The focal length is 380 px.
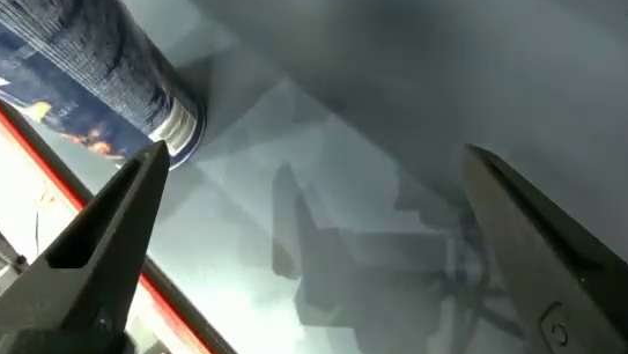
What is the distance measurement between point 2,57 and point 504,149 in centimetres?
24.9

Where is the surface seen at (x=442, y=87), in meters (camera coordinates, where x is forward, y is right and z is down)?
(0.251, 0.084, -0.059)

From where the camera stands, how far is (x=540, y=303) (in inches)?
3.45

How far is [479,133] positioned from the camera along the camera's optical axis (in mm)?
241

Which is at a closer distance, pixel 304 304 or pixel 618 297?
pixel 618 297

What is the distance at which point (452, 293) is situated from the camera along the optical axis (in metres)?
0.22

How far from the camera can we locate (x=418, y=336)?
21.0 centimetres

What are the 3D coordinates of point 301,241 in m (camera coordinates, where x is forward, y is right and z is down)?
(0.226, -0.008, 0.038)

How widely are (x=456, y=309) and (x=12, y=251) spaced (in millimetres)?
450

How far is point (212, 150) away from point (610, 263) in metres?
0.21

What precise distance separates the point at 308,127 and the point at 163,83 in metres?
0.10

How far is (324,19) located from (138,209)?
0.719 ft

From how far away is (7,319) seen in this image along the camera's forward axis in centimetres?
6.2

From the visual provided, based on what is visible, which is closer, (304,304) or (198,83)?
(304,304)

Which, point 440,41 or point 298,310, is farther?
point 440,41

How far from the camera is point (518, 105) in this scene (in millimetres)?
245

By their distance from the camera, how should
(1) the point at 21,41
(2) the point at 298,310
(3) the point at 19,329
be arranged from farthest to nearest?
(2) the point at 298,310
(1) the point at 21,41
(3) the point at 19,329

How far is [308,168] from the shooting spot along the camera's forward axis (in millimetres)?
239

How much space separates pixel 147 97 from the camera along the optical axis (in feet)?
0.54

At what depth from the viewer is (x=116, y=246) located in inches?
3.23

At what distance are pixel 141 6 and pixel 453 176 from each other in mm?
256

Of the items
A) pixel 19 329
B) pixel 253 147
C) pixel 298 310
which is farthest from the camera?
pixel 253 147

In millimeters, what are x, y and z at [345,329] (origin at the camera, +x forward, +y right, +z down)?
(212, 17, 84)
